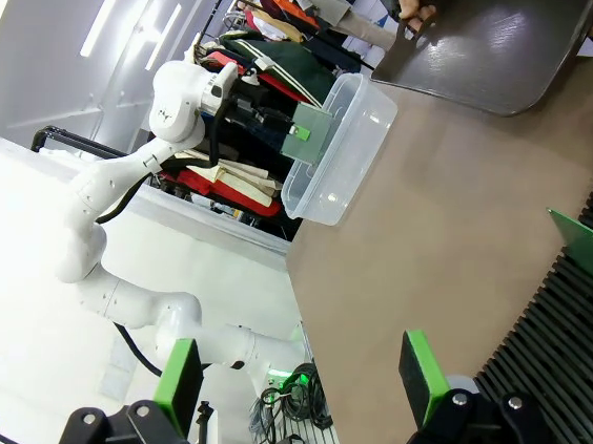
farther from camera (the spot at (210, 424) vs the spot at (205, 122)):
the spot at (210, 424)
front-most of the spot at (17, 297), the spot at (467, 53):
the spot at (467, 53)
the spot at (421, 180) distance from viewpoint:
0.6 metres
